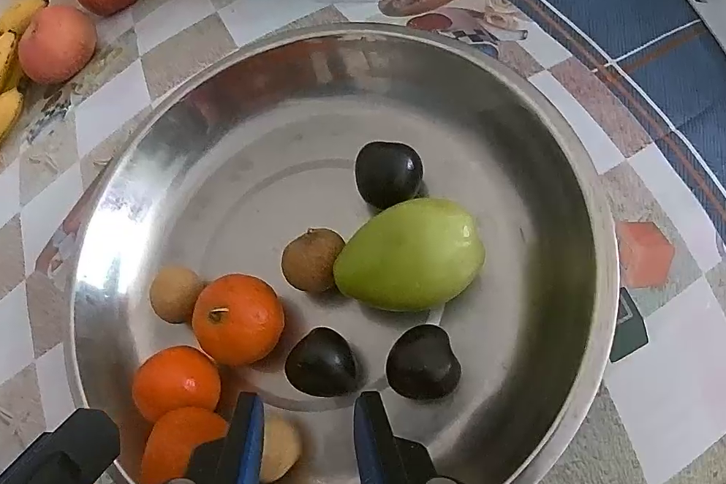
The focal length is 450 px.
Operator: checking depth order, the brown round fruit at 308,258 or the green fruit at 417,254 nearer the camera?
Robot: green fruit
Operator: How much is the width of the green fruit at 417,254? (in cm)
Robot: 3.7
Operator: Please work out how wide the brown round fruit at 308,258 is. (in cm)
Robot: 2.1
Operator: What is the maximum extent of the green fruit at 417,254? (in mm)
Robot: 54
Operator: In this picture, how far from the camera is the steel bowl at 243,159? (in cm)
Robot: 22.5
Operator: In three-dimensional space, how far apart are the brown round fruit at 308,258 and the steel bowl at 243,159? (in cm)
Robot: 8.5
